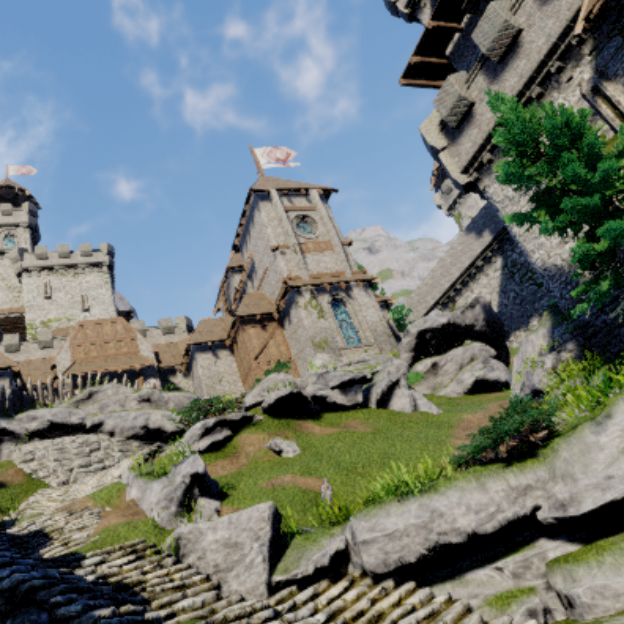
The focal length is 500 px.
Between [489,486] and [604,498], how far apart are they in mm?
1716

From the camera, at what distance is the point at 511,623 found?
316 inches

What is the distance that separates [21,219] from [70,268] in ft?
38.6

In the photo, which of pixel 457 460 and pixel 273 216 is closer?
pixel 457 460

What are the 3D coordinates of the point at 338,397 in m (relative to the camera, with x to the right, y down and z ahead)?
(1.00, 3.63, 21.00)

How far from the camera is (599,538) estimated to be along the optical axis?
8.59 m

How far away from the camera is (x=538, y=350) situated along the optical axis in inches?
834

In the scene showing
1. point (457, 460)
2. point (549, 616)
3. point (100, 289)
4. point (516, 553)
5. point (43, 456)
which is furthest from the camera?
point (100, 289)

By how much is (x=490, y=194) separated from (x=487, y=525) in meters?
17.1

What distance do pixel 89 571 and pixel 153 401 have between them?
15292mm

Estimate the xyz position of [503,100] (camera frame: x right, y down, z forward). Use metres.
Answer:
(6.04, -6.73, 17.39)

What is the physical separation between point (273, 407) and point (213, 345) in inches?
719

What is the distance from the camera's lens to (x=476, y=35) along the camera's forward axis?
21.7m

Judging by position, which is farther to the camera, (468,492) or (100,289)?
(100,289)

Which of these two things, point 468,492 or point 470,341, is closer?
point 468,492

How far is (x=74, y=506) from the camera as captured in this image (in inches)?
534

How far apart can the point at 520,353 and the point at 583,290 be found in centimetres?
668

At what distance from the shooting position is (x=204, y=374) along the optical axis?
1370 inches

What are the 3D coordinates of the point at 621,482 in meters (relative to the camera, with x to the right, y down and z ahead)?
(4.72, 2.67, 8.15)

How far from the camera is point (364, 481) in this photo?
14.8 metres

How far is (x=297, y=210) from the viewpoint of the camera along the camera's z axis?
3839cm

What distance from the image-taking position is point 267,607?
28.0 feet

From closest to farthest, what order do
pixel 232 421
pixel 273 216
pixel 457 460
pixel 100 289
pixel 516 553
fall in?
pixel 516 553
pixel 457 460
pixel 232 421
pixel 273 216
pixel 100 289
